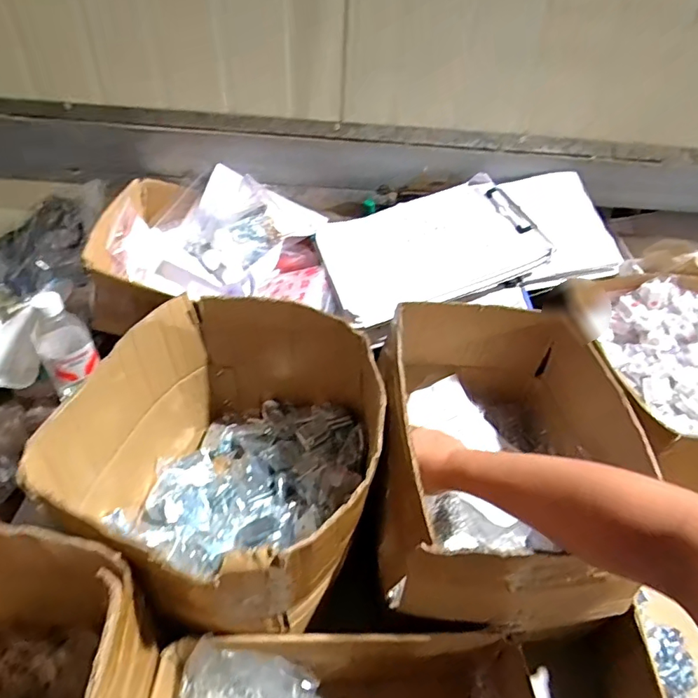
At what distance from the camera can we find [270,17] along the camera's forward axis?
0.695 meters

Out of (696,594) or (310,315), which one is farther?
(310,315)

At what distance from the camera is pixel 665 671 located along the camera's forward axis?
521 mm

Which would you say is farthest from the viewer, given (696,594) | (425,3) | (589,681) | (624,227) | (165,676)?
(624,227)

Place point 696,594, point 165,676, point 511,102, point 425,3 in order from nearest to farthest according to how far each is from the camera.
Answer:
point 696,594, point 165,676, point 425,3, point 511,102

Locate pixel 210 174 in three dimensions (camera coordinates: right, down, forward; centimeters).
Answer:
(-23.4, -29.5, 83.0)

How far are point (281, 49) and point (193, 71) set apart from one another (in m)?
0.142

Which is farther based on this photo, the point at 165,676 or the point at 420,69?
the point at 420,69

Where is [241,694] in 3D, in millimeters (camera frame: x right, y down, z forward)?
(-97, 311, 442)

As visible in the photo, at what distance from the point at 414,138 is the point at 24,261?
2.343 feet

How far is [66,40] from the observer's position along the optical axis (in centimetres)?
71.9

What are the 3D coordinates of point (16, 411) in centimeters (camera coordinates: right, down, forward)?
(-55.5, 10.3, 81.8)

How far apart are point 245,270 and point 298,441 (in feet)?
1.019

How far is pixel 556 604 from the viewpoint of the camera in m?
0.479

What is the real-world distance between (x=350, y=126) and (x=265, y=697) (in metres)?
0.764

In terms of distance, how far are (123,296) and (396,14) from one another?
557 millimetres

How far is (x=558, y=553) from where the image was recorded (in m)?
0.395

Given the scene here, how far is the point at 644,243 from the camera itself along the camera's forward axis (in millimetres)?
1037

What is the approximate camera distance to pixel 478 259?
0.709 m

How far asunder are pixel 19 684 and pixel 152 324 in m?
0.386

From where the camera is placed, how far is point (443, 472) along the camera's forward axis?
498mm

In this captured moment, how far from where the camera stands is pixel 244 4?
0.692 m

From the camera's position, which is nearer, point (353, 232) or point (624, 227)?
point (353, 232)
